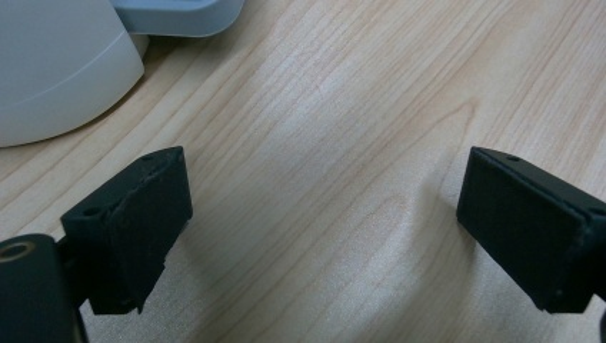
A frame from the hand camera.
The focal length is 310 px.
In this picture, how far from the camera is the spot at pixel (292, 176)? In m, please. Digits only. 0.106
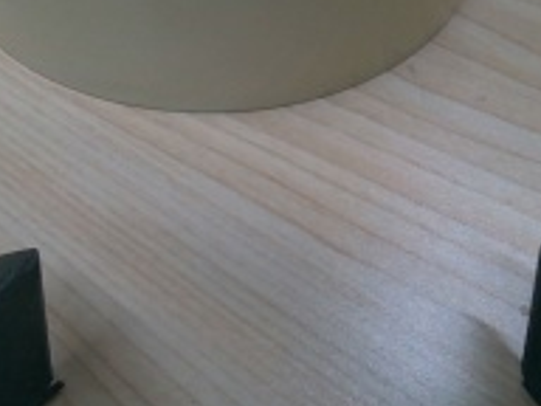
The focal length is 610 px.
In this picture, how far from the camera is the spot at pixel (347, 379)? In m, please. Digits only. 0.100
